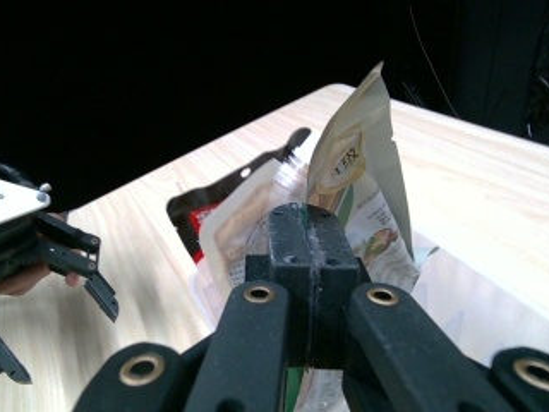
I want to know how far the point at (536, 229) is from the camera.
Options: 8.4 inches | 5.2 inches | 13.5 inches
13.5 inches
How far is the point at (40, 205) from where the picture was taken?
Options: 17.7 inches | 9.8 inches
9.8 inches
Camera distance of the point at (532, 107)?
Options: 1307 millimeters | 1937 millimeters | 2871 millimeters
1307 millimeters
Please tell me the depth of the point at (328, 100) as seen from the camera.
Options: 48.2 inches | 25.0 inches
25.0 inches
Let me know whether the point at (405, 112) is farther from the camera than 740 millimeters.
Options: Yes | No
No
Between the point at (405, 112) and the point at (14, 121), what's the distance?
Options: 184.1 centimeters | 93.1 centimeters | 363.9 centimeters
93.1 centimeters
